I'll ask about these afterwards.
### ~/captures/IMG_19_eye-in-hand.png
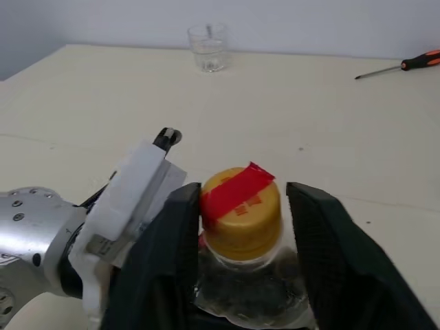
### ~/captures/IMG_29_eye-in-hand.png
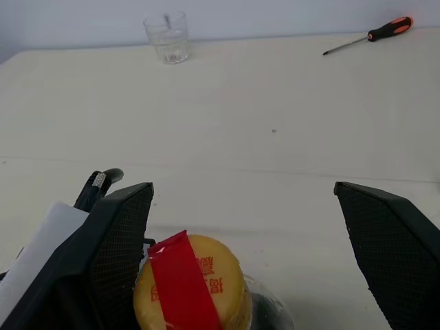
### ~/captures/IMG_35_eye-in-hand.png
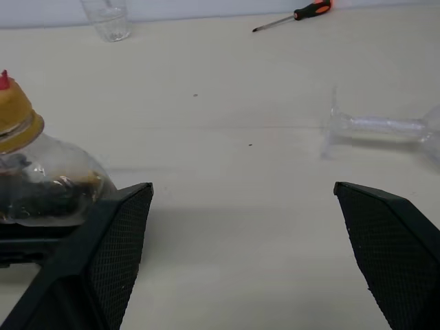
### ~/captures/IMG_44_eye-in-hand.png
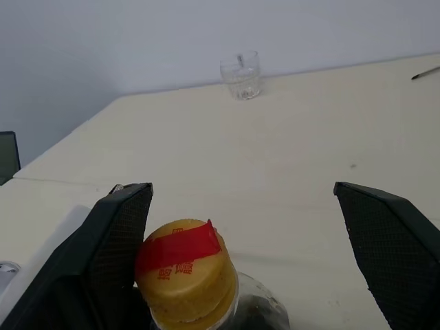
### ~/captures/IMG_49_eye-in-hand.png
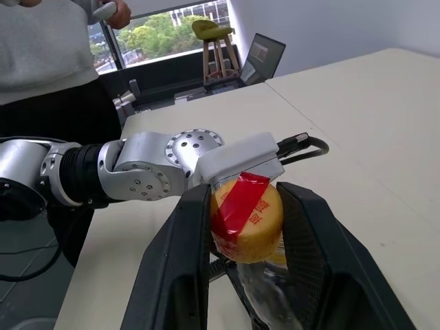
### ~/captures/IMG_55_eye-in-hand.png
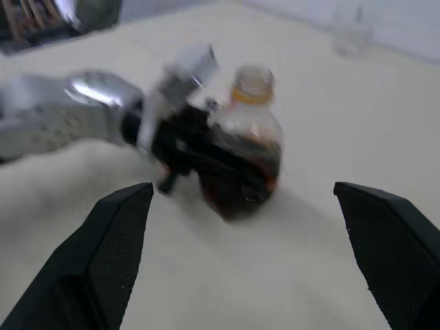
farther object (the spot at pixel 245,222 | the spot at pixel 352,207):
the spot at pixel 245,222
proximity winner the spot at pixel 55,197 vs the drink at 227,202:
the drink at 227,202
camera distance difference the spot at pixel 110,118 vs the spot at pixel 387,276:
17.3 centimeters
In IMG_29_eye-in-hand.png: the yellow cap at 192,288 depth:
7.8 centimeters
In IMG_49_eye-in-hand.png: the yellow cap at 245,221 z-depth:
8.5 centimeters
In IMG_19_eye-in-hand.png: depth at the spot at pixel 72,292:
15.5 centimeters
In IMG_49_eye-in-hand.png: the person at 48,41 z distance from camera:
69.1 centimeters
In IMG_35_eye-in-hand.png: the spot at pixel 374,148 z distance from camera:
28.4 centimeters
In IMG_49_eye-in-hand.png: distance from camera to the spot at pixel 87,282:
29.5 centimeters
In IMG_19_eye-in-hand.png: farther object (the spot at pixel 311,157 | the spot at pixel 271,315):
the spot at pixel 311,157
